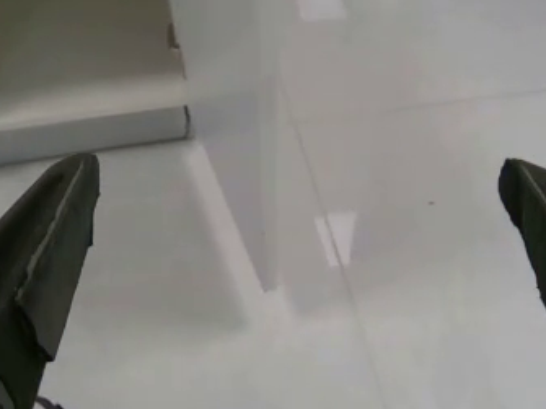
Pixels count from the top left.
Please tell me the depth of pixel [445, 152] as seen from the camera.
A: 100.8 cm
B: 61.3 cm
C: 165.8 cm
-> A
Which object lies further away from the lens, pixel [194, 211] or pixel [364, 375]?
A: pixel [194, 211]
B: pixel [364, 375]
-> A
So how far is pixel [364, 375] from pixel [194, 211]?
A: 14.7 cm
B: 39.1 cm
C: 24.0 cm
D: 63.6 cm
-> B
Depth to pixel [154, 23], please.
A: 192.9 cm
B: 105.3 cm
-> B
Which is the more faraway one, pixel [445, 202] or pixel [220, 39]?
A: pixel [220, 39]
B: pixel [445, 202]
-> B
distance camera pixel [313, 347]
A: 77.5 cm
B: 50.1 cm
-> A
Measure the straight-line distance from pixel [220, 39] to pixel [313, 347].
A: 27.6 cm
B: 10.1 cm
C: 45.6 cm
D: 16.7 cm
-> C
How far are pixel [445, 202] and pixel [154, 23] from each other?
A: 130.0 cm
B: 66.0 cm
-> B
